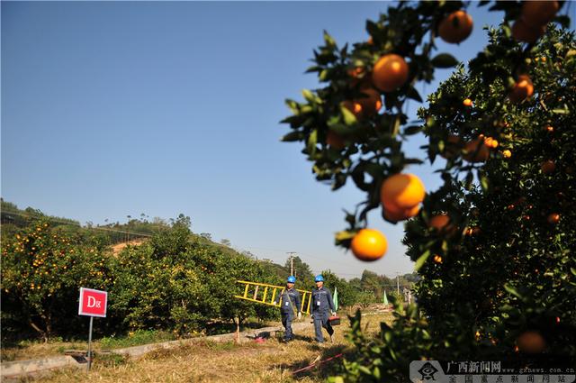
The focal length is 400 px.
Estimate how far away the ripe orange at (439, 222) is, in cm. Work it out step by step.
Edges: (429, 223), (450, 223)
Real span ≈ 10.8 cm
Apparent span = 450 − 429 = 21 px
Depth = focal length × real span ÷ apparent span = 400 × 10.8 ÷ 21 = 205.7 cm
